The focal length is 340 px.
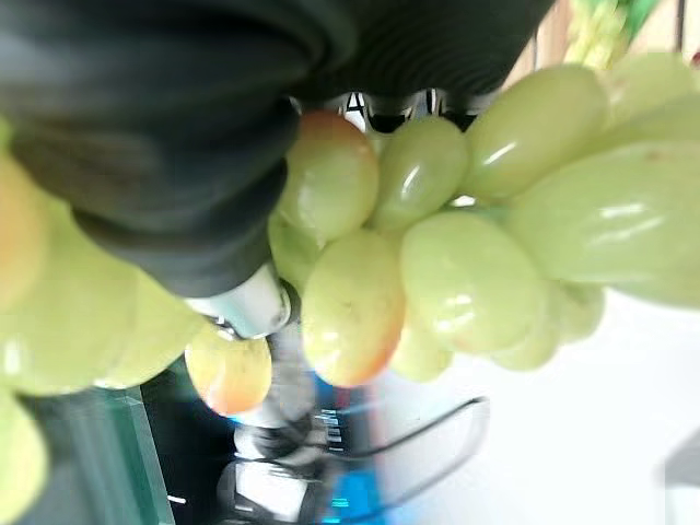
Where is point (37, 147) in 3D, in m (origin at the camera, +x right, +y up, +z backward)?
(-0.043, 0.019, -0.050)

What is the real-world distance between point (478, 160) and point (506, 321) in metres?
0.039

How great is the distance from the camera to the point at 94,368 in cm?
8.4

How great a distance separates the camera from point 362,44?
63 millimetres

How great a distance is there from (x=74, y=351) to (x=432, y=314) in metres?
0.082

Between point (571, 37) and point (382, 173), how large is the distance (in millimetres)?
579

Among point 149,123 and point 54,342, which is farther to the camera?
point 54,342

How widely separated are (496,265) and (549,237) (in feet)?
0.041

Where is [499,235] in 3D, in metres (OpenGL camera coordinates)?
(0.037, 0.010, -0.078)

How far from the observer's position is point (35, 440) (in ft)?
0.285

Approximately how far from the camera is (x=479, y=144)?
0.083m

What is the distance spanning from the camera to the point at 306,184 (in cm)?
8.3

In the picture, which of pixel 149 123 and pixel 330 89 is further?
pixel 330 89

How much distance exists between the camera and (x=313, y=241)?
9.6 cm

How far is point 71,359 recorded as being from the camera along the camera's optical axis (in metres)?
0.078

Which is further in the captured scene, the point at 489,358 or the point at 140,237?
the point at 489,358

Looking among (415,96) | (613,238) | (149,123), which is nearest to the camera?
(149,123)

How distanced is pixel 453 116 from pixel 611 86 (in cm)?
3.4

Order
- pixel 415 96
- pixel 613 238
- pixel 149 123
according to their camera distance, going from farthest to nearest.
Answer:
pixel 415 96
pixel 613 238
pixel 149 123

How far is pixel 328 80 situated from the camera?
0.245 ft

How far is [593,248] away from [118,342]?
0.358 feet

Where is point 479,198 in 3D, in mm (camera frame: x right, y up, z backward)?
(38, 21, -90)

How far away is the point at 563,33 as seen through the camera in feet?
1.571
